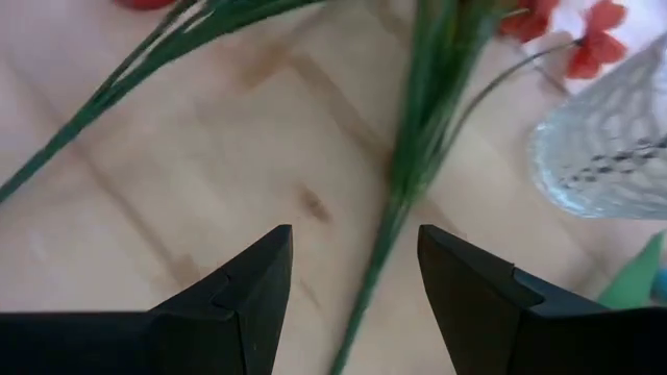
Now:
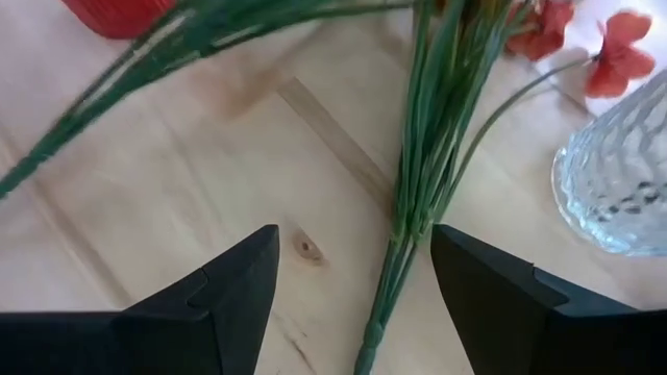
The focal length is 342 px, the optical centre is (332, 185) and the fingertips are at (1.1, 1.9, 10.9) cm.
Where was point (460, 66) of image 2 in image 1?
[454, 47]
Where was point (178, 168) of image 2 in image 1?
[200, 134]
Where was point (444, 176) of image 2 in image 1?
[437, 146]
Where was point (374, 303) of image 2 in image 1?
[371, 257]
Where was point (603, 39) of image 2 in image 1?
[584, 25]
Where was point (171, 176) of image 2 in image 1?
[194, 142]
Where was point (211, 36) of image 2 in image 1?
[234, 16]
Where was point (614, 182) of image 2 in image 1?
[576, 155]
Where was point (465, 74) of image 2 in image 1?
[458, 55]
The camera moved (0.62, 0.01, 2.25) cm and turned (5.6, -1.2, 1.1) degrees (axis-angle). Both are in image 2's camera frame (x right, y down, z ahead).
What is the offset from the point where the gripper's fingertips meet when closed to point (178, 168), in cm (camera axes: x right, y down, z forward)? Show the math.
Match in image 1: (200, 134)
Lens distortion: small
Corrected for the turn = (200, 134) rotated by (-5.6, 1.2, -1.1) degrees = (209, 170)
Parallax in x = 209 - 178 = 31 px
Pixels from centre = 209 - 332 = -123 px
Depth = (focal length * move right - pixels from centre * move ahead) / parallax = (342 * 0.62 - (-123) * 2.25) / 31 = (212.04 - (-276.75)) / 31 = 488.79 / 31 = 15.8 cm
Right of the camera = (x - centre x) * depth / focal length = (178 - 332) * 15.8 / 342 = -7.1 cm
Down from the camera = (y - centre y) * depth / focal length = (168 - 185) * 15.8 / 342 = -0.8 cm
Offset = (right, down, depth) - fingertips = (-7.1, -0.8, 15.8) - (1.1, 1.9, 10.9) = (-8.2, -2.7, 4.9) cm
Between the fingers? no
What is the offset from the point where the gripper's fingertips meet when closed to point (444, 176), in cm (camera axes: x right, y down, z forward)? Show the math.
Match in image 1: (437, 146)
Lens distortion: small
Corrected for the turn = (437, 146) rotated by (-5.6, 1.2, -1.1) degrees = (444, 177)
Parallax in y = 177 - 176 = 1 px, too small to triangulate
Depth ~ 14.6 cm
Right of the camera = (x - centre x) * depth / focal length = (444 - 332) * 14.6 / 342 = 4.8 cm
Down from the camera = (y - centre y) * depth / focal length = (176 - 185) * 14.6 / 342 = -0.4 cm
Offset = (right, down, depth) - fingertips = (4.8, -0.4, 14.6) - (1.1, 1.9, 10.9) = (3.7, -2.3, 3.7) cm
Between the fingers? no
